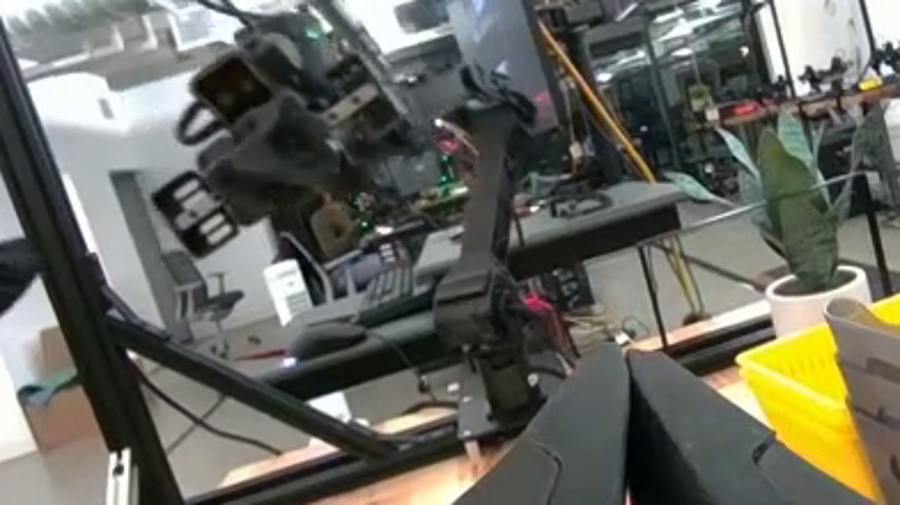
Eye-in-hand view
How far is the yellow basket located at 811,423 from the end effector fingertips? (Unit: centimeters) 33.0 centimetres.
